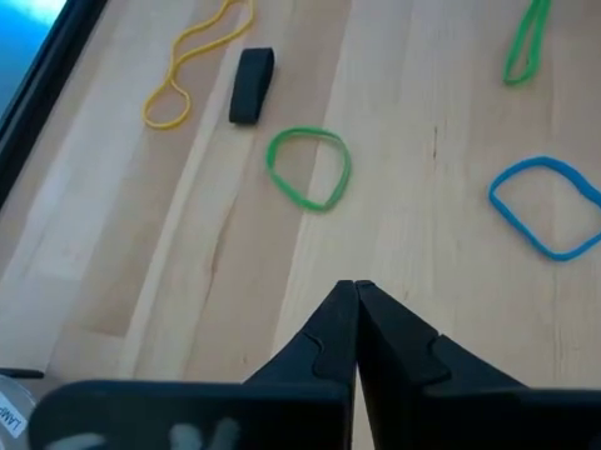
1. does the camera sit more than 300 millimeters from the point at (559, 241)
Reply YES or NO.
NO
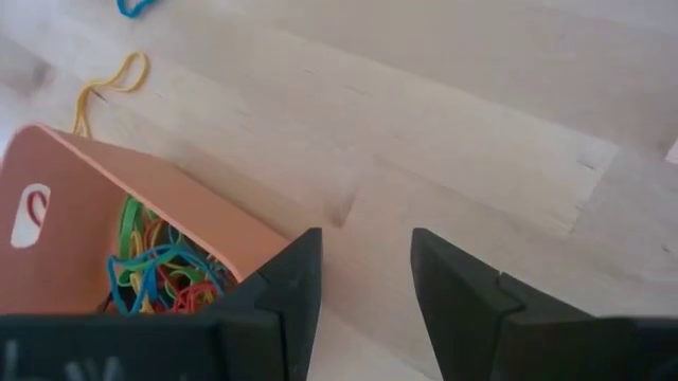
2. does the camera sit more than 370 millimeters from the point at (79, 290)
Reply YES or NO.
NO
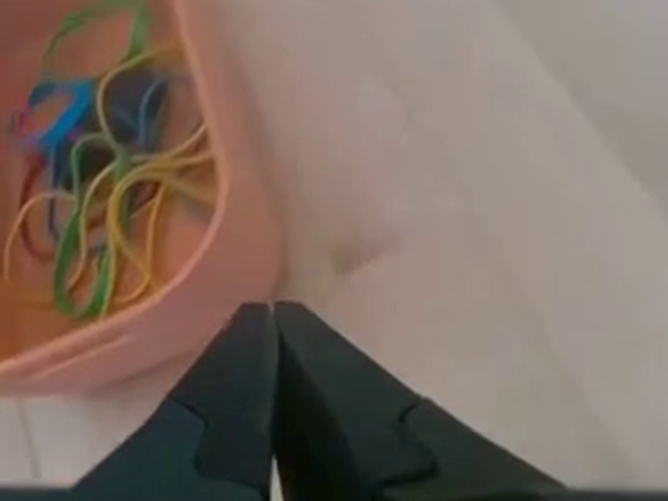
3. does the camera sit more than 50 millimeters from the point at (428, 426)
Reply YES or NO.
YES
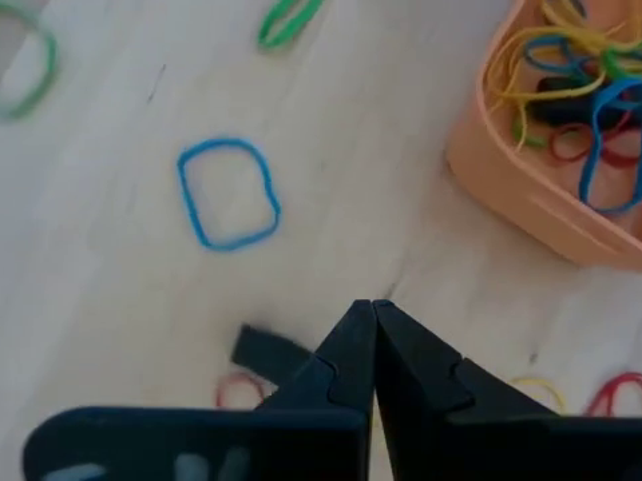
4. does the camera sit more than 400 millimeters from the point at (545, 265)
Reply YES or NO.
NO
